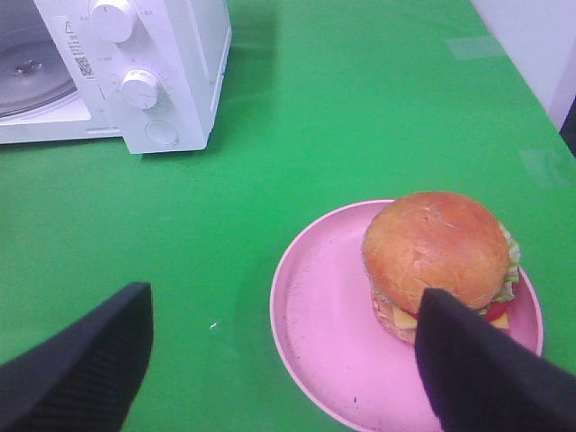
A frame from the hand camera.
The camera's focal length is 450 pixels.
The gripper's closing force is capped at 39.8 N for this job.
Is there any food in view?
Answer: Yes, a burger.
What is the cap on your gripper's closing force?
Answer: 39.8 N
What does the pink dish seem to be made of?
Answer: It looks like smooth plastic.
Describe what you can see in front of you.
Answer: A burger-like sandwich with a browned bun sits on the right side of a round pink plate, on a green surface. Behind it, at the upper left, is part of a white appliance with round knobs, which looks like a microwave. Two dark gripper fingertips show at the bottom of the view.
How far is the pink plate at (328, 342) from where the picture was taken? (in millimeters)
Answer: 356
